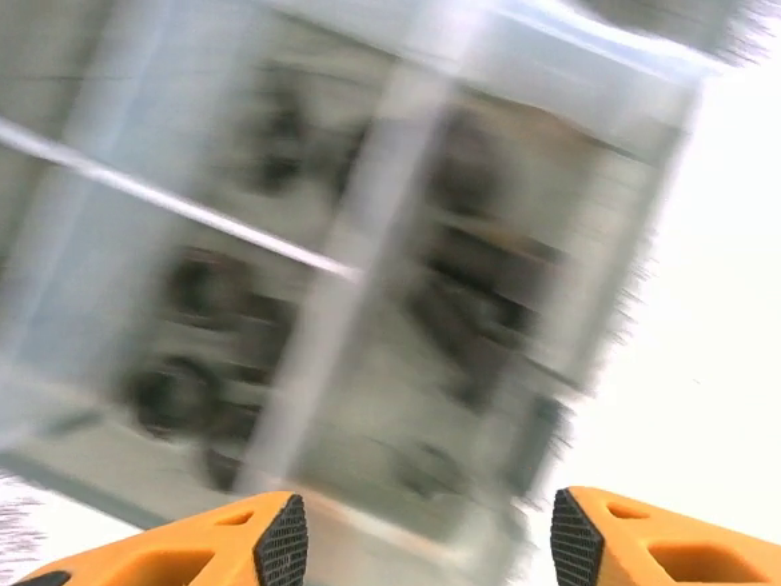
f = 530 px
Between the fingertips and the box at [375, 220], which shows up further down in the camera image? the fingertips
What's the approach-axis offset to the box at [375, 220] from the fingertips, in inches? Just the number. 3.9
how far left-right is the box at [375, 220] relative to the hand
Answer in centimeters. 1.7 to the left
